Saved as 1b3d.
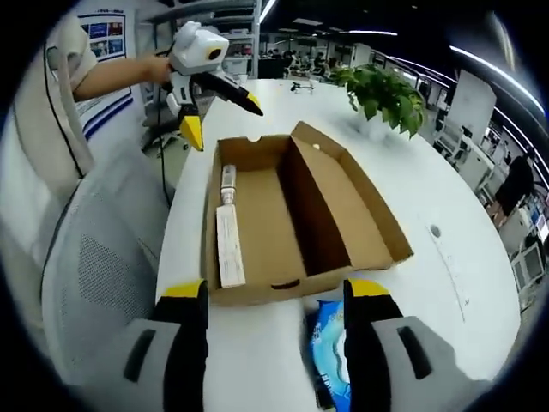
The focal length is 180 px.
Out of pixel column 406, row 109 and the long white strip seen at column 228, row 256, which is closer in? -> The long white strip seen at column 228, row 256
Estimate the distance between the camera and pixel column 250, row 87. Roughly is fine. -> Approx. 1088 mm
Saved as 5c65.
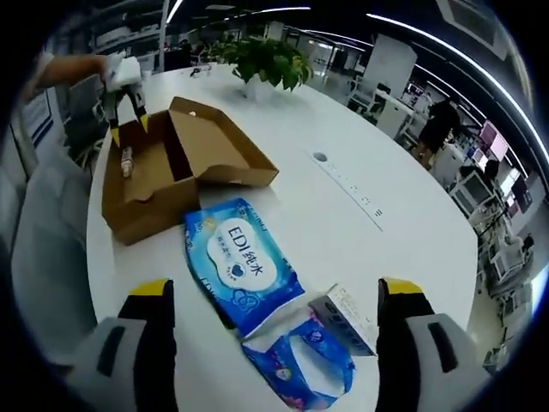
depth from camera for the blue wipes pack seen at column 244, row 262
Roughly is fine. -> Approx. 223 mm
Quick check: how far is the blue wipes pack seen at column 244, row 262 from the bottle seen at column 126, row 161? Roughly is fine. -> Approx. 355 mm
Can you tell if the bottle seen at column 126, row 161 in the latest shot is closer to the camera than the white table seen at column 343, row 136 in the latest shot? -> Yes
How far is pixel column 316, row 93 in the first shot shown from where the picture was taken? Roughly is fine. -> Approx. 1059 mm
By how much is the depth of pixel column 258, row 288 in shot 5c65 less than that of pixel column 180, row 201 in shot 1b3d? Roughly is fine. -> 133 mm
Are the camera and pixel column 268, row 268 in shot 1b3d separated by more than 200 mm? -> Yes
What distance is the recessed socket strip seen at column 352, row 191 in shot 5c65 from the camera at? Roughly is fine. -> Approx. 406 mm
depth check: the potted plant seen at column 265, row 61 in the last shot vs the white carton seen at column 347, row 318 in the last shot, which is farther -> The potted plant
